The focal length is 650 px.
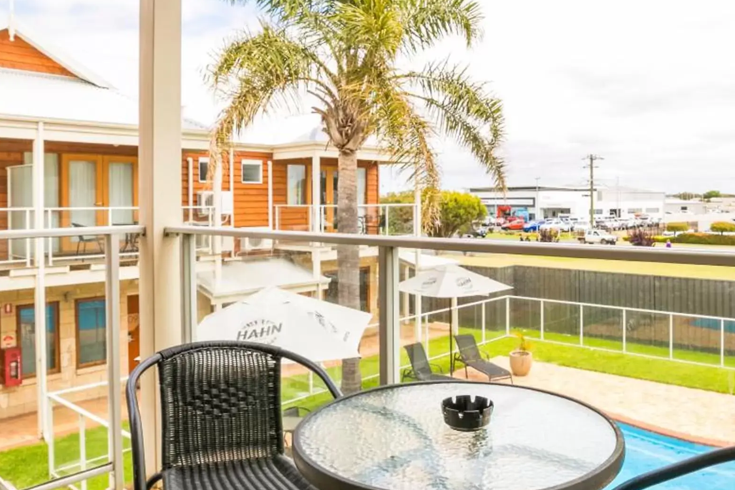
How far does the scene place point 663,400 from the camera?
2.03 metres

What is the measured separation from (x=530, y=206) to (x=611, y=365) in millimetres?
12522

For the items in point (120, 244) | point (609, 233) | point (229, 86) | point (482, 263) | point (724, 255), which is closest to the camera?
point (724, 255)

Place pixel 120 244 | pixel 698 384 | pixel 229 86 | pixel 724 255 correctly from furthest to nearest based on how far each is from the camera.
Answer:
pixel 229 86 → pixel 120 244 → pixel 698 384 → pixel 724 255

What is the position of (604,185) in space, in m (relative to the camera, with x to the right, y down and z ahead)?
(7.03, -1.78, 18.52)

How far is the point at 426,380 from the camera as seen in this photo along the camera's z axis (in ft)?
7.03

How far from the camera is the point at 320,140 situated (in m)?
13.5

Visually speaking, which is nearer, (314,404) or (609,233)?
(314,404)

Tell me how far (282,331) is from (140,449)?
979mm

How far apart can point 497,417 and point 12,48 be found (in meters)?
13.7

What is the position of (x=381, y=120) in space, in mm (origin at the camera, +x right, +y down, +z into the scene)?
(219, -1711, 8805)

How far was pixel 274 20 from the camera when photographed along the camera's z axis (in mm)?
9691

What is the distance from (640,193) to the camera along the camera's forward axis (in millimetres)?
17322

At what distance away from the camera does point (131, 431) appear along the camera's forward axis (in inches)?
81.4

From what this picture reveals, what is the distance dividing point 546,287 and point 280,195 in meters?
13.2

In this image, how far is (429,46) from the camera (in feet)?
30.3

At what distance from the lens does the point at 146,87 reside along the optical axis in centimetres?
333

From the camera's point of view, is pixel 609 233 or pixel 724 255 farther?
pixel 609 233

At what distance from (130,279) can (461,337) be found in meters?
5.56

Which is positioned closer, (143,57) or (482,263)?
(482,263)

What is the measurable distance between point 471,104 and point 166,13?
626 centimetres

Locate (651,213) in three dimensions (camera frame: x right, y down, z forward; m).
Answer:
(7.02, -0.78, 15.33)

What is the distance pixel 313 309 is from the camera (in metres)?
2.98
